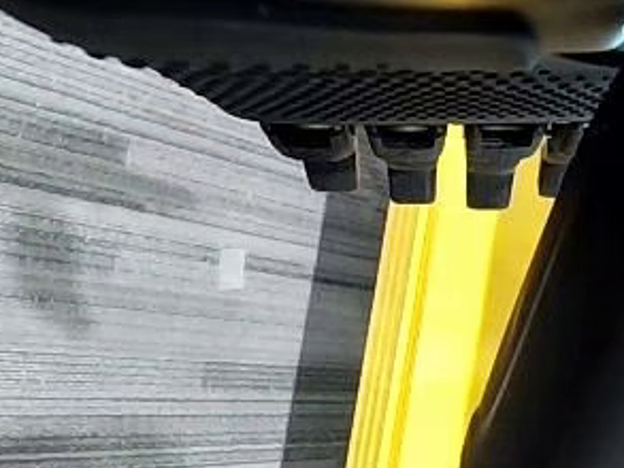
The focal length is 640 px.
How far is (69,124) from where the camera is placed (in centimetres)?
61.4

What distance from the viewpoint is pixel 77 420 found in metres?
0.64

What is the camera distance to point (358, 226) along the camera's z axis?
0.76m

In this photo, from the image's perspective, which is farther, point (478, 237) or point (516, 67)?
point (478, 237)

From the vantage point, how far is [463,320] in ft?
1.91

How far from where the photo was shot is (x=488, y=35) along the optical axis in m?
0.06

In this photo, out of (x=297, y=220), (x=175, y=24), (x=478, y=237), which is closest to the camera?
(x=175, y=24)

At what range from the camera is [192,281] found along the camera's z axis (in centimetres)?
67.5

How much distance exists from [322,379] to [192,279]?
19.3cm

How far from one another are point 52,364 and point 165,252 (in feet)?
0.44

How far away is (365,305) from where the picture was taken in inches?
30.52

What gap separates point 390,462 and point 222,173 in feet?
1.07

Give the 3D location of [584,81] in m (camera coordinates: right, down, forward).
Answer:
(0.036, -0.021, 0.082)

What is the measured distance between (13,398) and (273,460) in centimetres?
26.1

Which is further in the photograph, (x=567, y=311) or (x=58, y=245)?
(x=58, y=245)

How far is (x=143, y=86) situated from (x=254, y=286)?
0.22 m

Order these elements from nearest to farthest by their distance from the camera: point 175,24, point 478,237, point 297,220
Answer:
1. point 175,24
2. point 478,237
3. point 297,220

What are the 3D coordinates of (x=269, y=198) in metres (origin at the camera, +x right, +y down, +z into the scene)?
(-0.041, -0.037, 0.707)

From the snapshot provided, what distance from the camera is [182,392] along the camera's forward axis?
0.68 meters

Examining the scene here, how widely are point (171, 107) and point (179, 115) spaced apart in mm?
10

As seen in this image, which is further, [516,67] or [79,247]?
[79,247]

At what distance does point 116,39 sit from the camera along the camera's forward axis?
0.07m

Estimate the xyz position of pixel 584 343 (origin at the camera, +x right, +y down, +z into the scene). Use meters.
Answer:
(0.030, 0.012, 0.067)
